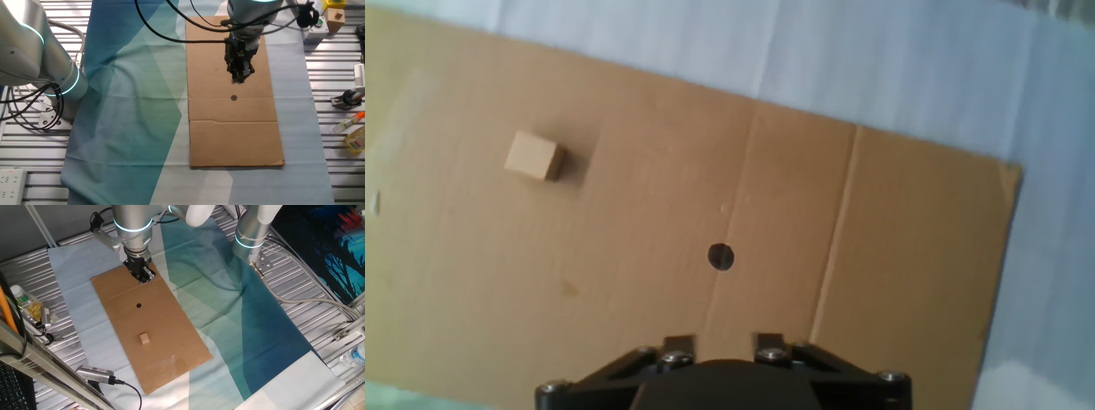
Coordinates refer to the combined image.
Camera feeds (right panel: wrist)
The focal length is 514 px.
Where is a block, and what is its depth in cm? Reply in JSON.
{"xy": [534, 156], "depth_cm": 37.7}
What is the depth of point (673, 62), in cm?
42.2
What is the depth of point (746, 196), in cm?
41.8
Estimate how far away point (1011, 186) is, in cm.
43.4
